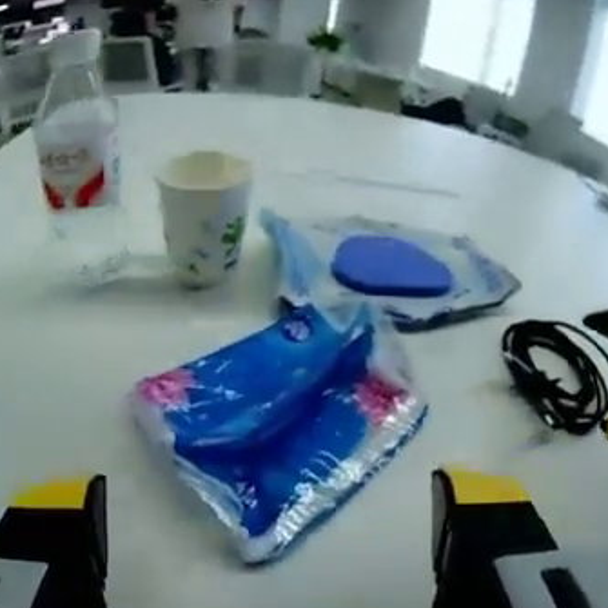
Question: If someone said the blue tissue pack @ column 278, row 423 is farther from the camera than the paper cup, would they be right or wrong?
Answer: Wrong.

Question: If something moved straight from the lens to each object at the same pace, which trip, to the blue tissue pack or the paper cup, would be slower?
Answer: The paper cup.

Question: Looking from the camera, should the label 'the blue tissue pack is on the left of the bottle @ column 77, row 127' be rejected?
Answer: Yes.

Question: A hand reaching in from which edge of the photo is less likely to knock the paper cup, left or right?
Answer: Right.

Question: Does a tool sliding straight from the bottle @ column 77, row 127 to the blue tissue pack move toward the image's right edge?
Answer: Yes.

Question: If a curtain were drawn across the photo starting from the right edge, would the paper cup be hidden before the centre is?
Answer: No.

